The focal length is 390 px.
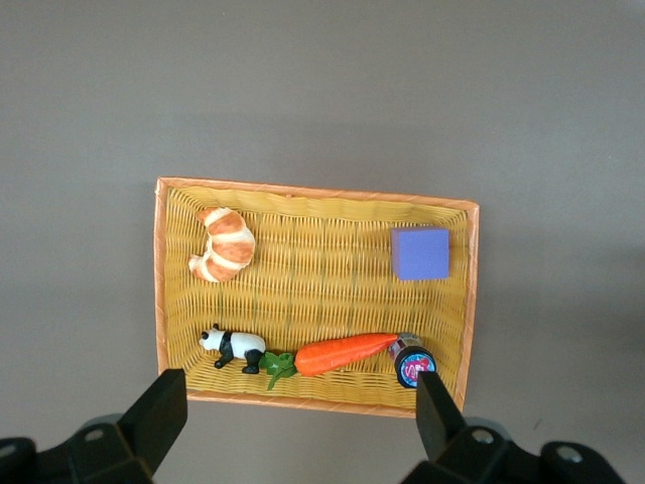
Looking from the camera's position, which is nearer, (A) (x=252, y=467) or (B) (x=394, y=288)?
(B) (x=394, y=288)

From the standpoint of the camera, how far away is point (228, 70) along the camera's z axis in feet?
1.69

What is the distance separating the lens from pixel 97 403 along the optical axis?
1.880 ft

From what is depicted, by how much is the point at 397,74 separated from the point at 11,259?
23.39 inches

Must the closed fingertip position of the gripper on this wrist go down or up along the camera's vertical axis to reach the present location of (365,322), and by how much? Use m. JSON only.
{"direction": "down", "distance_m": 0.044}

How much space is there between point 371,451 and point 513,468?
1.775ft

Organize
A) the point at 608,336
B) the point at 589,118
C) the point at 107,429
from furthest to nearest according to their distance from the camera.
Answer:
the point at 608,336 → the point at 589,118 → the point at 107,429

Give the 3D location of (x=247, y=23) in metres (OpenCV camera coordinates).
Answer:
(-0.103, -0.292, 0.508)

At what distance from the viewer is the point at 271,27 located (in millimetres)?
508

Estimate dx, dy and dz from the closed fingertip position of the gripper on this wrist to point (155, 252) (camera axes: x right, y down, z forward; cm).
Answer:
(-19.8, -5.5, 31.3)

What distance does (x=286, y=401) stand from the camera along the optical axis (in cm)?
49.7

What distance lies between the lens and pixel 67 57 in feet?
1.69

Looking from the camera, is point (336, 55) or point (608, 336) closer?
point (336, 55)

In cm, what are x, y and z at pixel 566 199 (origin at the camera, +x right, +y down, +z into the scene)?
(33.1, -6.5, 53.2)

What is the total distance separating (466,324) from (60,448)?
0.45m

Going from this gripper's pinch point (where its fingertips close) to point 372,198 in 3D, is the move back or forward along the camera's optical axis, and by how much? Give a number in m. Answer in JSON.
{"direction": "forward", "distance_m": 0.307}

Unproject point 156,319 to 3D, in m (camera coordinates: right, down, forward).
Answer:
(-0.212, 0.091, 0.488)

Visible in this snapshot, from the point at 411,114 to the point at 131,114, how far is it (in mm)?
377

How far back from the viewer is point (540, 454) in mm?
99

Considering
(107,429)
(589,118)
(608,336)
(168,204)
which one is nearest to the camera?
(107,429)

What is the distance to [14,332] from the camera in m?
0.56

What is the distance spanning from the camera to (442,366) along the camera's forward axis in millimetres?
521

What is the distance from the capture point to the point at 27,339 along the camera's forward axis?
56.2cm

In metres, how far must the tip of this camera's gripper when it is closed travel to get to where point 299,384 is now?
0.38

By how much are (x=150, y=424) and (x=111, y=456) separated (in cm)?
2.5

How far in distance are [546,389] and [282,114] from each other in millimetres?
543
